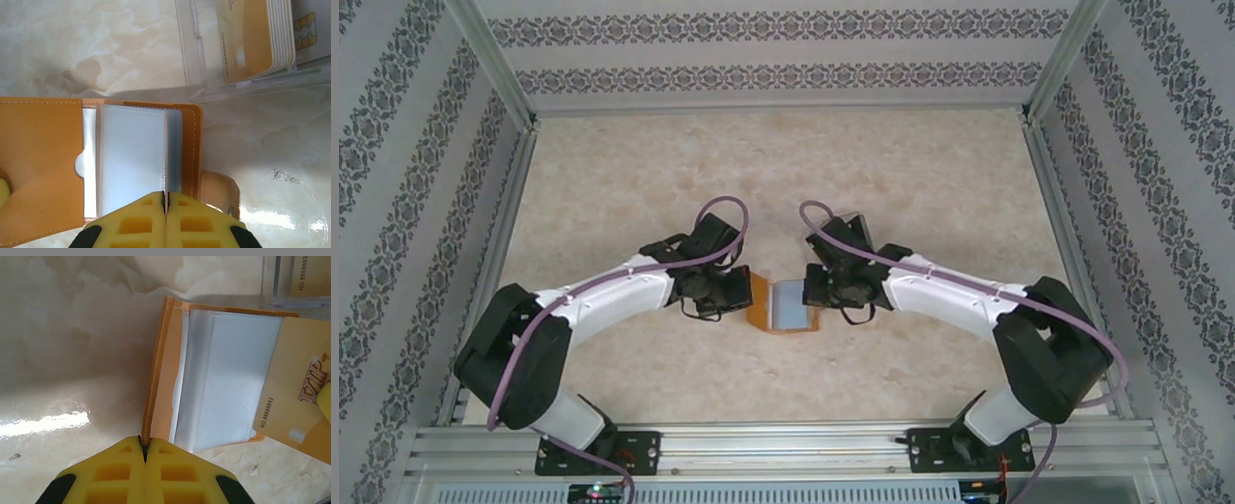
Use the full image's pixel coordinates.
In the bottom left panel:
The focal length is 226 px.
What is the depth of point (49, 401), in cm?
12.0
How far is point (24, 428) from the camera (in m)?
0.12
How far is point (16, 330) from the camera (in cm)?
10.5
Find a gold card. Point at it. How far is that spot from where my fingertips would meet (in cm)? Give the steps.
Where the fingertips would meet: pixel (145, 450), depth ≈ 9.4 cm
Gold card: pixel (299, 372), depth ≈ 14.0 cm
Forward = object depth − fingertip depth = 14.0 − 9.4 = 4.6 cm
Right of the fingertips ≈ 9.7 cm
Down from the fingertips ≈ -3.1 cm
Straight-line distance = √(forward² + right² + down²) = √(4.6² + 9.7² + (-3.1)²) = 11.2 cm
